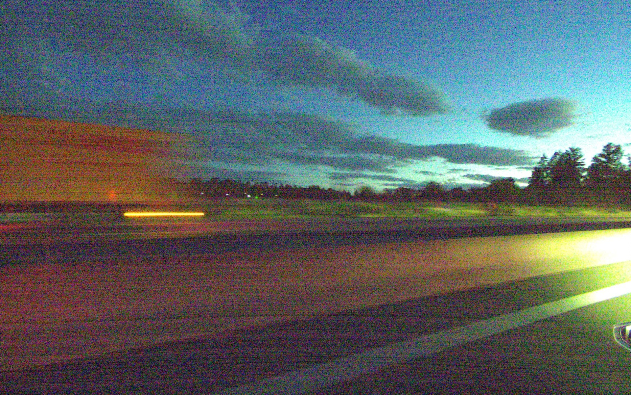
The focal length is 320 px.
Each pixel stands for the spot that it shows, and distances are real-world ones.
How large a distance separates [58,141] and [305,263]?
40.8 feet

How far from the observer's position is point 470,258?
5.84 m

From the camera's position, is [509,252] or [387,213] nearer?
[509,252]

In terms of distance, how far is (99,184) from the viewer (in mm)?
12504

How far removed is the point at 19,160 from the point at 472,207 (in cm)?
4153

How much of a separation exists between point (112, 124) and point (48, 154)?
2339mm

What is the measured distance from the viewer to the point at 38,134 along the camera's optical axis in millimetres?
11566

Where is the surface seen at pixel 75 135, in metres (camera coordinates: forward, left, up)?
(12.11, 9.07, 2.30)

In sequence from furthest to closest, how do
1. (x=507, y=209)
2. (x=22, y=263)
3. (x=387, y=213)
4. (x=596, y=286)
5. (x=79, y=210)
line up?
(x=507, y=209)
(x=387, y=213)
(x=79, y=210)
(x=596, y=286)
(x=22, y=263)

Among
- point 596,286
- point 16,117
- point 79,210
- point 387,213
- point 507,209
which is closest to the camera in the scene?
point 596,286

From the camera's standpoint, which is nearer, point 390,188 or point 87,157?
point 87,157

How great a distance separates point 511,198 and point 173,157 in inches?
2229

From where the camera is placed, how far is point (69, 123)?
39.4 feet

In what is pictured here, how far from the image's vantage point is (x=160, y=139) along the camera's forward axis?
1352 centimetres

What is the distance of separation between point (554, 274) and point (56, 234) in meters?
15.5

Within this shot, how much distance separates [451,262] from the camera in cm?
554

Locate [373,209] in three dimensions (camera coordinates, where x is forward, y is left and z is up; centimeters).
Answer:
(3121, -532, -92)

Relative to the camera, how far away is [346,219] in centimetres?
2392

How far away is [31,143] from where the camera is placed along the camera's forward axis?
37.6 ft

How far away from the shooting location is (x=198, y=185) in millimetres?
14362

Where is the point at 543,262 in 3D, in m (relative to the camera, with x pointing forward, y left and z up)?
(6.84, -4.77, -1.26)

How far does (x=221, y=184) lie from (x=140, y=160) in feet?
11.0

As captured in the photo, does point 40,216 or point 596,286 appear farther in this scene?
point 40,216
